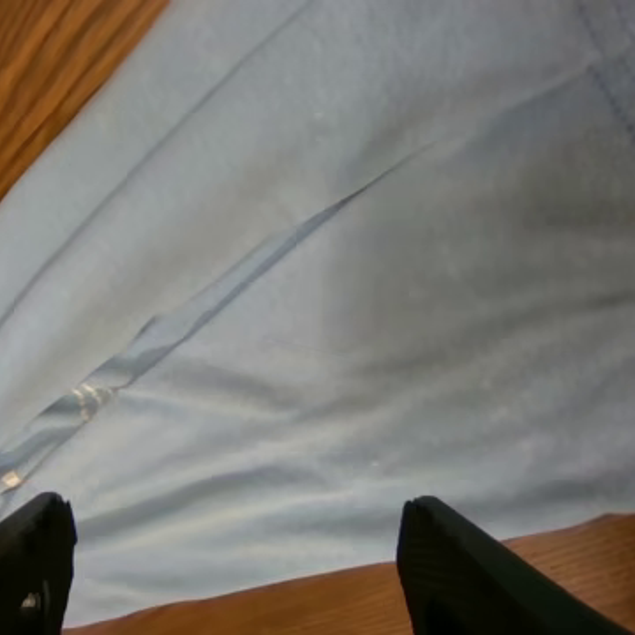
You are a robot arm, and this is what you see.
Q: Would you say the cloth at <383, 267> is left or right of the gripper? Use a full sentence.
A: To line up with the cloth at <383, 267>, the gripper must shift right.
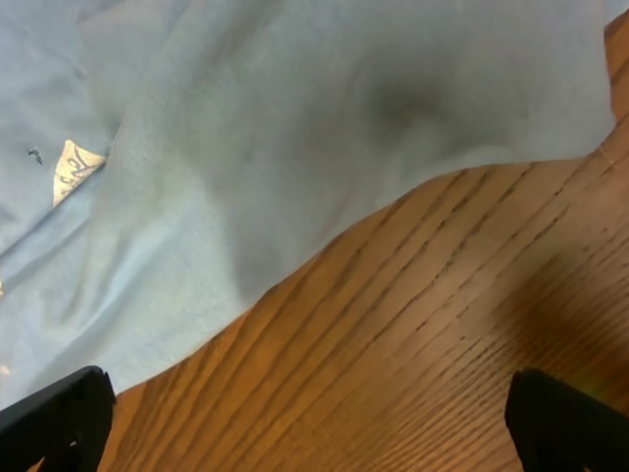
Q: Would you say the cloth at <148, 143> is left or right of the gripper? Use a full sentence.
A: To line up with the cloth at <148, 143>, the gripper must shift left.
